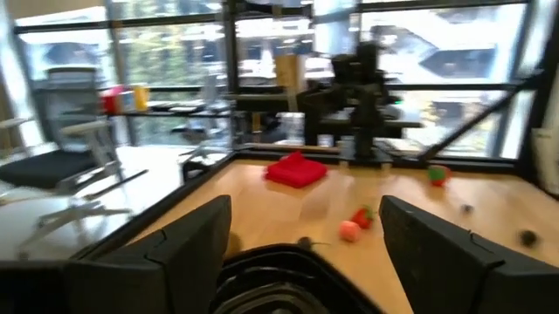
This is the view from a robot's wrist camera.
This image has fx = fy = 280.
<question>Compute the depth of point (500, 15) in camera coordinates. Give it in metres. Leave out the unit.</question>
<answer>2.78</answer>
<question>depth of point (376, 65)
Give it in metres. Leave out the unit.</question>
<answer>0.62</answer>
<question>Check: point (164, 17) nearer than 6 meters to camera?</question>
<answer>Yes.</answer>
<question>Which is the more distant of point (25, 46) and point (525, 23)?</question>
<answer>point (25, 46)</answer>
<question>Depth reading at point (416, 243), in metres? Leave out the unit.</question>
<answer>0.08</answer>
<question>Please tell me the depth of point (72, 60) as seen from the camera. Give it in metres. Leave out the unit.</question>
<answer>3.20</answer>
